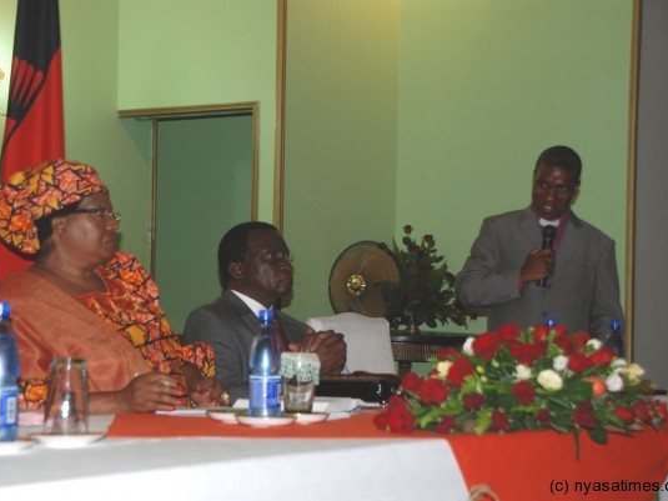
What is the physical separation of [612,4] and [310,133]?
190 centimetres

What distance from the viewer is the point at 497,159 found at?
22.3ft

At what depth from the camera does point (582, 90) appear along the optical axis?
650cm

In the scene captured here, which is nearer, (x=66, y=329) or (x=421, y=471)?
(x=421, y=471)

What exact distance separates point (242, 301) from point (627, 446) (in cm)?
162

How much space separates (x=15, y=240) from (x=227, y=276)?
97cm

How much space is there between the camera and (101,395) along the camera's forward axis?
2756mm

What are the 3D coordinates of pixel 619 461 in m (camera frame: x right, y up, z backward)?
(0.70, -0.52, -2.71)

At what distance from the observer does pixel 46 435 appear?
2080 mm

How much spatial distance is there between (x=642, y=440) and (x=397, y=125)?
458 centimetres

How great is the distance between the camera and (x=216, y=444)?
2.13m

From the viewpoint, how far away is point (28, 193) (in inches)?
128

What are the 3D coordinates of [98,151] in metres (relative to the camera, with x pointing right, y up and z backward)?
(-1.38, 0.58, -6.49)

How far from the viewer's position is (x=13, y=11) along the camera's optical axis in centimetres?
580

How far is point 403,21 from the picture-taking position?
7.19m

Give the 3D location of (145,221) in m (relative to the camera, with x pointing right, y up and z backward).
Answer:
(-1.18, 0.18, -6.92)

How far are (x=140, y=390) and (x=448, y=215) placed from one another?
446 centimetres

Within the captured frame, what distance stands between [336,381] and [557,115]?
373 centimetres

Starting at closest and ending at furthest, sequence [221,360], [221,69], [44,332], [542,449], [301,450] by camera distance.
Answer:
[301,450] → [542,449] → [44,332] → [221,360] → [221,69]

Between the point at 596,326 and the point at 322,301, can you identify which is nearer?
the point at 596,326

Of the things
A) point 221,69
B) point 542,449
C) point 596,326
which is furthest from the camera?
point 221,69

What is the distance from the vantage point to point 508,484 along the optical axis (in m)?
2.40

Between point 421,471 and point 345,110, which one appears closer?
point 421,471
